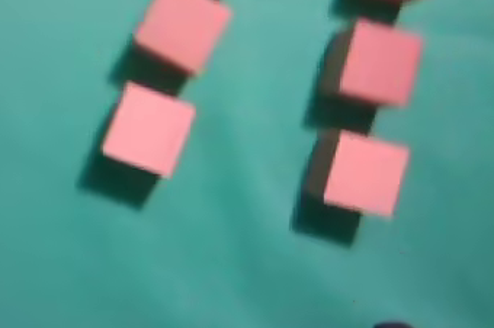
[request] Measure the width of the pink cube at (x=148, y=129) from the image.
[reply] 1.2 in
